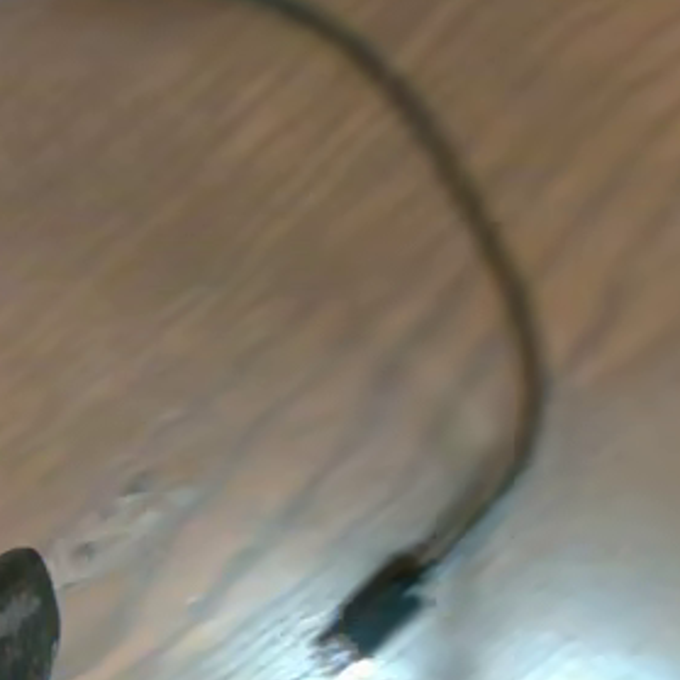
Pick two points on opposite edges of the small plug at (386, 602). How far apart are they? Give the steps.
Physical size ≈ 4.3 cm
Opposite edges: (330, 659), (423, 566)
Size in pixels = √((423 - 330)² + (659 - 566)²) = 132 px
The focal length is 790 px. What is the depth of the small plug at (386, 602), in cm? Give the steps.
Depth = focal length · physical size / size in pixels = 790 · 4.3 / 132 = 25.7 cm
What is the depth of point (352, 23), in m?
0.237
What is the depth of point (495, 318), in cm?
24.9
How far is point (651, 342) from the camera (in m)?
0.254
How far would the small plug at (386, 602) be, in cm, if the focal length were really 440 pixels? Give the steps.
Depth = focal length · physical size / size in pixels = 440 · 4.3 / 132 = 14.3 cm
